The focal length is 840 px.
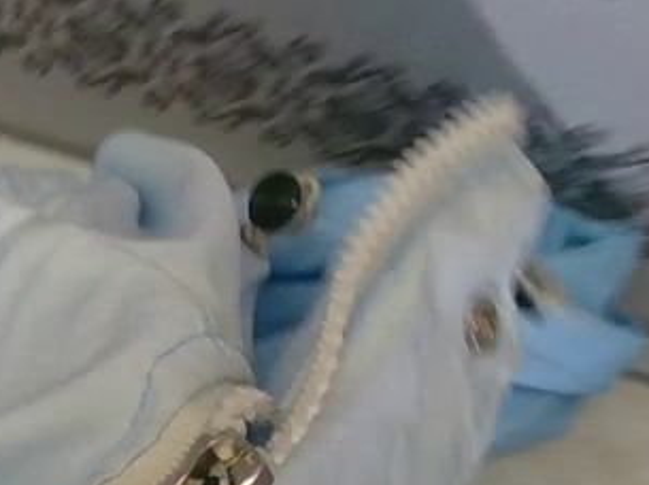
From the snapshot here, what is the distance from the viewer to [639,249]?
1.343 feet

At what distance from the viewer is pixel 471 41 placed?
32.6 centimetres

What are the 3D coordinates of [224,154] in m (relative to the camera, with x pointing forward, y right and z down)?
(0.411, -0.050, -0.043)

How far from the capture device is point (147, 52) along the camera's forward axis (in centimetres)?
36.4

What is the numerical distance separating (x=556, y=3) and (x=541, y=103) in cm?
5.0

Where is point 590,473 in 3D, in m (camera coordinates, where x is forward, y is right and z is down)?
(0.394, 0.121, 0.106)

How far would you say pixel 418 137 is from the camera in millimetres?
377

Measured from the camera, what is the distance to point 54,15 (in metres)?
0.357

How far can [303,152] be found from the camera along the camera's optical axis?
1.307ft

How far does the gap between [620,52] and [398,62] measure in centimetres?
8.0

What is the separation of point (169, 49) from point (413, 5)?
108 mm

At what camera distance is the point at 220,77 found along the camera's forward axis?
1.212 feet

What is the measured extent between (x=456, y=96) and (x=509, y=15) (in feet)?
0.150

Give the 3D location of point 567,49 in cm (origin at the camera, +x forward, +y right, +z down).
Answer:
(32.2, 8.8, -7.0)

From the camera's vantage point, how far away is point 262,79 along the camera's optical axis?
36.4cm

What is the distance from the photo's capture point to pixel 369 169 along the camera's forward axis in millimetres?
399
